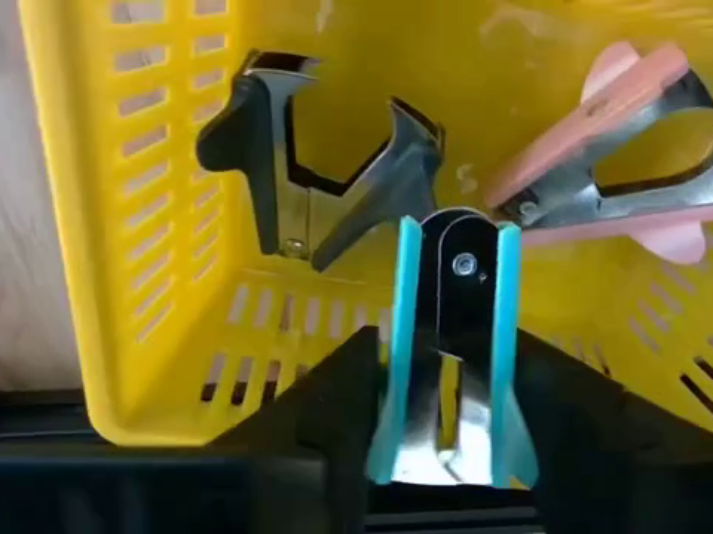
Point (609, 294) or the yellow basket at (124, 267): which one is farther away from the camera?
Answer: I'd go with point (609, 294).
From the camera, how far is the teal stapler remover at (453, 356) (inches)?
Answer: Maybe 3.6 in.
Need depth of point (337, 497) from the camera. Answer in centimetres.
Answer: Roughly 6.5 cm.
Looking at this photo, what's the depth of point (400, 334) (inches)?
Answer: Somewhere near 3.4 in.
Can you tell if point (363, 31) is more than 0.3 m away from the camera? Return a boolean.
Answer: False
